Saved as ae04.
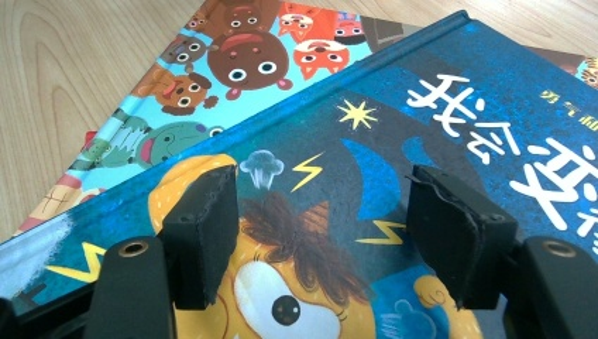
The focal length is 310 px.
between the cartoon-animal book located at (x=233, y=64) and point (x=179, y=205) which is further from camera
The cartoon-animal book located at (x=233, y=64).
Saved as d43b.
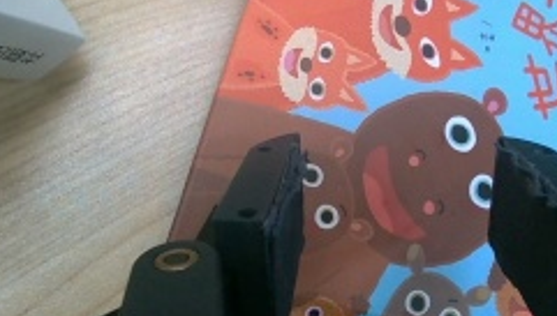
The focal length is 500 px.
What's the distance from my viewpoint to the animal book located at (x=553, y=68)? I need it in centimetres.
13.6 cm.
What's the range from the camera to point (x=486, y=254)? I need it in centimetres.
11.9 cm.
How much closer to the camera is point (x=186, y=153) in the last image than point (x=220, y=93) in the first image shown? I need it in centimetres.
2.1 cm.
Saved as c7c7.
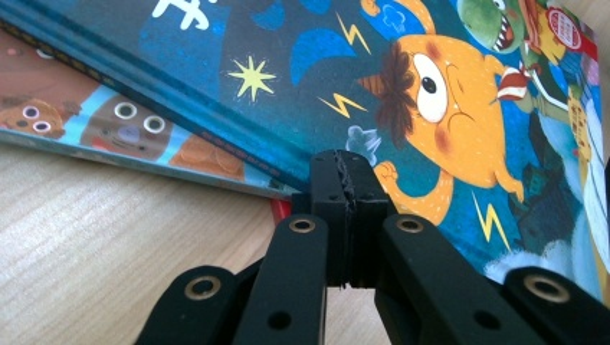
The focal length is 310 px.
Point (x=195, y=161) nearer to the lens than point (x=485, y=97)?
Yep.
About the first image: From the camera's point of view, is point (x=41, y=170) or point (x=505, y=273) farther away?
Point (x=41, y=170).
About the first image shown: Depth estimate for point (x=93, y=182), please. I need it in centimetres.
12.5 cm.
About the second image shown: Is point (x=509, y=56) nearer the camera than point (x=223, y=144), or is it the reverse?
Point (x=223, y=144).
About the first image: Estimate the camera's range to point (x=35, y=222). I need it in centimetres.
11.6 cm.
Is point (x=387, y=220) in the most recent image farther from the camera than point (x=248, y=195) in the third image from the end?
Nope.
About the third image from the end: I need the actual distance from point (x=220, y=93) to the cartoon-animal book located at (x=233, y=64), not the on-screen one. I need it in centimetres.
2.1 cm.
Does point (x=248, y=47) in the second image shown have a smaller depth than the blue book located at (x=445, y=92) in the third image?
Yep.
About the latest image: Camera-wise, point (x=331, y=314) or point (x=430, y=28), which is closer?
Point (x=331, y=314).
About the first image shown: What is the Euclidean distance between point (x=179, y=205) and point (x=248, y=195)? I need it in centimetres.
4.2 cm.
